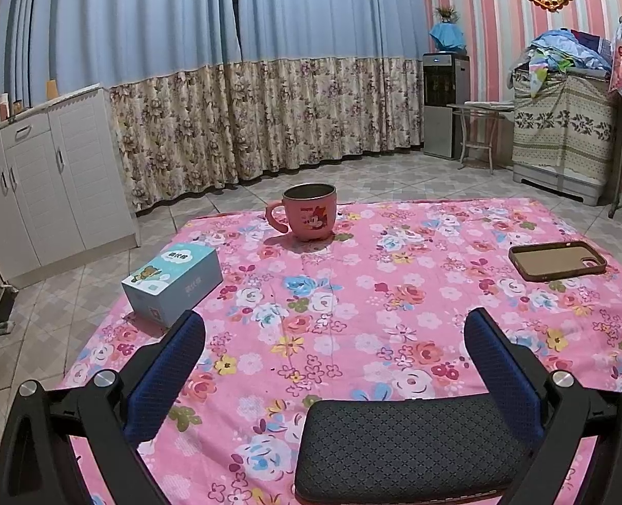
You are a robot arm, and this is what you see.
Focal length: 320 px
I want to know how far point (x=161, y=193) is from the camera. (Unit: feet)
approx. 7.1 ft

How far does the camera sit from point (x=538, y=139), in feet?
approx. 5.6 ft

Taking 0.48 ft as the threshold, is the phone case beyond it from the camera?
yes

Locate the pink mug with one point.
(x=308, y=219)

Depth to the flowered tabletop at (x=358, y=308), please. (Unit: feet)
approx. 1.1 ft

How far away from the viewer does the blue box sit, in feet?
approx. 1.0 ft

